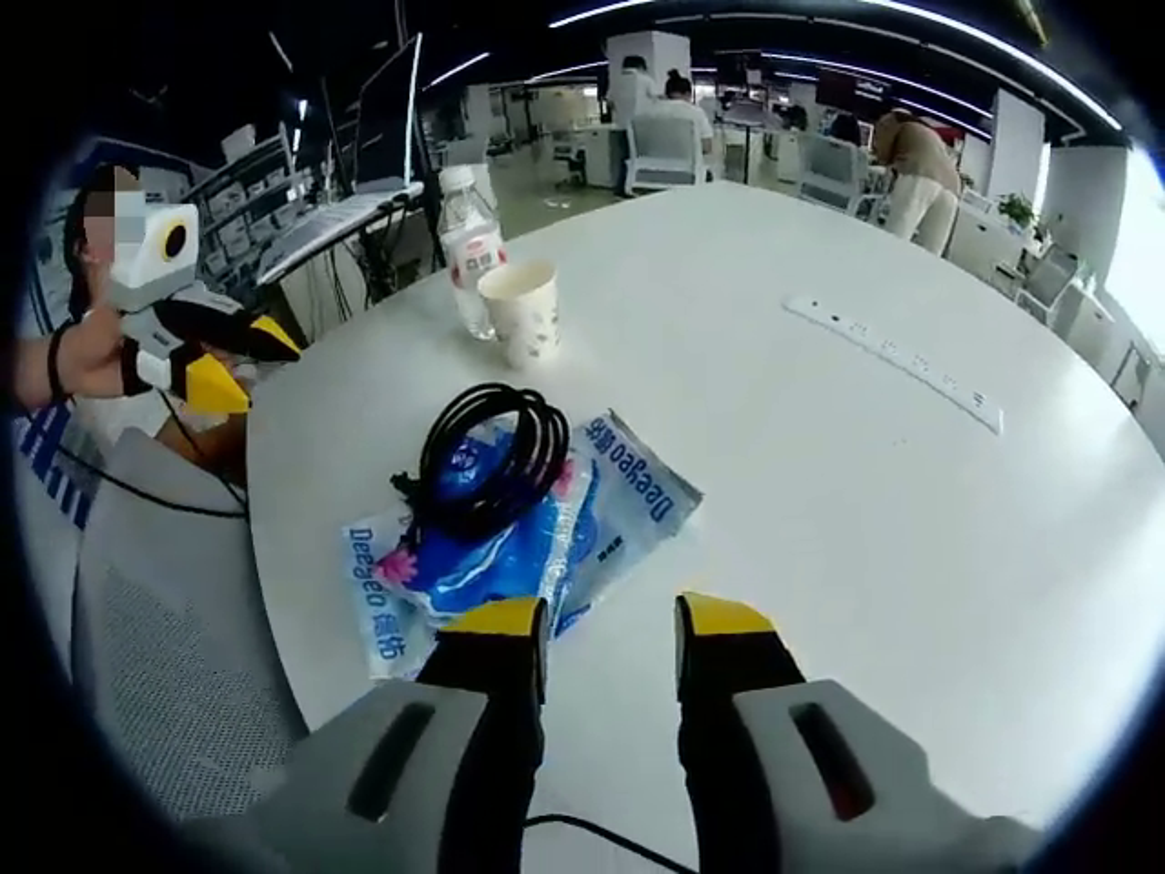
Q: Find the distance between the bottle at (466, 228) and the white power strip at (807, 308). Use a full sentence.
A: The white power strip at (807, 308) lies at a distance from the bottle at (466, 228) of about 36.6 centimeters.
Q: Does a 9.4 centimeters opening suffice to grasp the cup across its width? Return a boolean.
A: True
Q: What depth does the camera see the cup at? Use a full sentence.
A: The depth of the cup is 27.1 centimeters.
